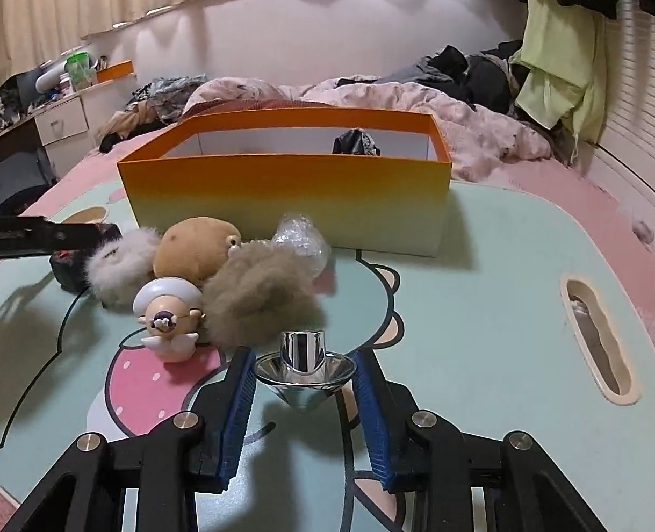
(1) What's the distance from my viewpoint to the mint table at pixel (491, 316) in centimeters?
Solution: 16.9cm
(2) Estimate how far from the lens the white fluffy ball at pixel (123, 265) is. I need it in centimeters.
Solution: 17.4cm
(3) Distance of the small figurine at pixel (169, 314) from the lens in centimeters?
Solution: 13.1cm
(4) Can you tell how far the brown fluffy ball at pixel (258, 297) is from the camera in centimeters?
Solution: 14.4cm
(5) What's the distance from my viewpoint to the tan plush at pixel (196, 254) in centimeters?
Solution: 17.8cm
(6) How far does the orange box at pixel (287, 198) lie from the point of view of this shot in centimeters?
Solution: 20.1cm
(7) depth check: the spot at (386, 11) beyond the spot at (182, 67)?
Solution: no
